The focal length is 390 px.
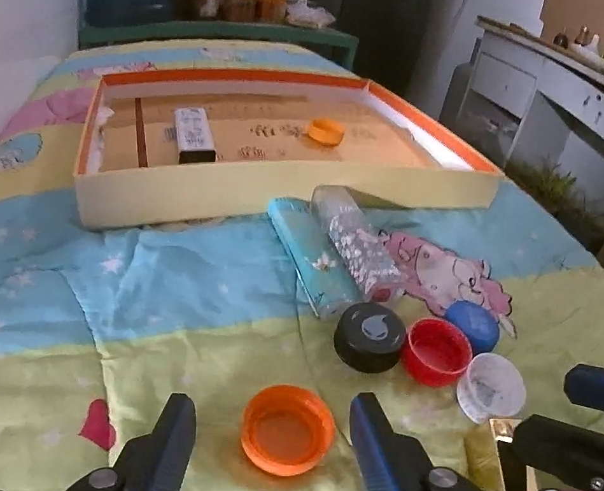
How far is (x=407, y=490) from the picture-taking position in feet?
0.221

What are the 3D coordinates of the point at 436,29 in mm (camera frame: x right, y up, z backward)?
(862, 1398, -2121)

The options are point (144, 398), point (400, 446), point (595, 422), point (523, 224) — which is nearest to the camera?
point (400, 446)

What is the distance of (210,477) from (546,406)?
155 millimetres

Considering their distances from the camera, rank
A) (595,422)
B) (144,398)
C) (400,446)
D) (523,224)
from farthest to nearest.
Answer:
(523,224) > (595,422) > (144,398) > (400,446)

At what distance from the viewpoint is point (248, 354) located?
5.76 inches

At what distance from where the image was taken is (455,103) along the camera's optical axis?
1.725m

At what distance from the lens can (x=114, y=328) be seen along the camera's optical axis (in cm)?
14.1

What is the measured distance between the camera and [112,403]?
11.6 centimetres

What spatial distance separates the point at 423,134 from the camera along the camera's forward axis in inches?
14.40

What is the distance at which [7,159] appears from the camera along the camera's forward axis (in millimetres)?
235

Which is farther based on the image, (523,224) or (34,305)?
(523,224)

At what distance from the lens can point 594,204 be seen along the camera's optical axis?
3.920ft

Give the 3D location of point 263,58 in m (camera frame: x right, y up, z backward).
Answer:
(-0.060, 0.319, -0.609)

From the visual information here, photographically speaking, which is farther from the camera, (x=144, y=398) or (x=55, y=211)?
(x=55, y=211)

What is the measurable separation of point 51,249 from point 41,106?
0.911 feet

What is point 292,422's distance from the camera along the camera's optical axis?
125 millimetres

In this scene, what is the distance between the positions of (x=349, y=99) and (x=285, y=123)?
0.140m

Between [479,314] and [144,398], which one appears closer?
[144,398]

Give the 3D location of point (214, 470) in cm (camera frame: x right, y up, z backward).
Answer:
(-2.7, -7.0, -10.6)

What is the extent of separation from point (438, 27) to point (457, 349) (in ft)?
8.406

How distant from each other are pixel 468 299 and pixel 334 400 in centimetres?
10.6

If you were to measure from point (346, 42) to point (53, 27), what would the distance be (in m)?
0.845
